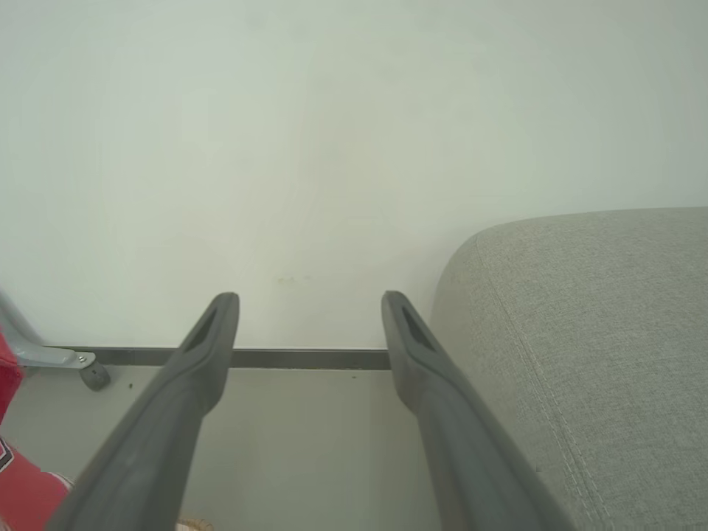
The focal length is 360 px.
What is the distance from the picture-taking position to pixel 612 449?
7.73 inches

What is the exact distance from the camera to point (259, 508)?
1.563ft

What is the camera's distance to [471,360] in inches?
12.95

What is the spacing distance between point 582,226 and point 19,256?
90.6 centimetres

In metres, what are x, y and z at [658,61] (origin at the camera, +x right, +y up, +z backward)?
(0.332, 0.223, -0.412)

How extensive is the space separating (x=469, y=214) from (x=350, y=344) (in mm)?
312

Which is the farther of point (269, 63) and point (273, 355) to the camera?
point (273, 355)

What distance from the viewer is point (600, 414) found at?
214mm

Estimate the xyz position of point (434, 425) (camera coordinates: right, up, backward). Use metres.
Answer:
(0.016, -0.032, -0.070)

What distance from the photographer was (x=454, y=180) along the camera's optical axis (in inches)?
19.66

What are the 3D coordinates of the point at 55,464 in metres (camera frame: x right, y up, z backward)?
(-0.511, -0.341, -0.534)

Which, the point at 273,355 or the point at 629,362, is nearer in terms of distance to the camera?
the point at 629,362

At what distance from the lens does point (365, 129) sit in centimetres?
47.5

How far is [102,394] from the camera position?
2.203 ft

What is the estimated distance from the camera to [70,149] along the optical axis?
51.4cm

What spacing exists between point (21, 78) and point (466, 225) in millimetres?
664

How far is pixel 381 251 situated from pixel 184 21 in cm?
39.2

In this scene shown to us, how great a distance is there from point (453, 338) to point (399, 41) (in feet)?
1.106

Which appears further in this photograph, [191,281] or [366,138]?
[191,281]

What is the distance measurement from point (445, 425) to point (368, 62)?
1.503ft

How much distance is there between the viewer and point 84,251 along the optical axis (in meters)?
0.605

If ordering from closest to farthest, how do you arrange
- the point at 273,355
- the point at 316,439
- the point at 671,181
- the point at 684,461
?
the point at 684,461, the point at 671,181, the point at 316,439, the point at 273,355

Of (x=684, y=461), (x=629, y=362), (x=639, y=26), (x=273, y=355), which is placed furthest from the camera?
(x=273, y=355)
